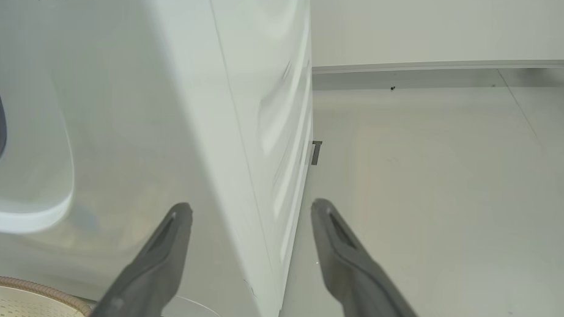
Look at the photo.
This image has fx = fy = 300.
Query: Let me know the depth of the washing machine @ (155, 104).
Result: around 149 mm
Query: Along the viewing direction, how far away is point (213, 237)?
Result: around 224 mm
Query: Tell me if point (426, 91) is beyond 1700 mm from the camera.
Result: no
Query: Point (471, 201) vs point (251, 193), which is nearer the lens?
Result: point (251, 193)
Query: checking depth order, point (257, 0) or point (29, 65) nearer the camera?
Result: point (29, 65)
Query: Check: point (363, 128) nearer than 1200 mm to camera?
Result: yes
